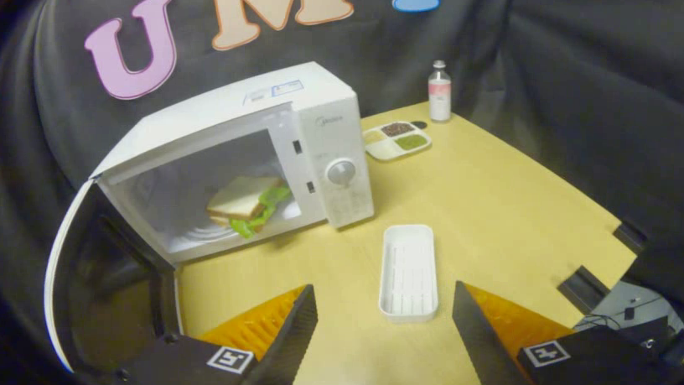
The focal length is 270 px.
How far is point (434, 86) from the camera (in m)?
0.653
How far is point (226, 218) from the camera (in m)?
0.393
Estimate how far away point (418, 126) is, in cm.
71.4
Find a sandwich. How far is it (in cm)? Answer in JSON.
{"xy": [245, 202], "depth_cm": 39.9}
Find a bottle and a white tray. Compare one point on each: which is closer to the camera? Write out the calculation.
Bottle: at (439, 92), depth ≈ 65.7 cm
White tray: at (409, 271), depth ≈ 36.5 cm
Comparison: 36.5 < 65.7
Closer to the camera: white tray
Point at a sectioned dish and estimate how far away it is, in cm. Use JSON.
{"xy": [396, 138], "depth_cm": 65.6}
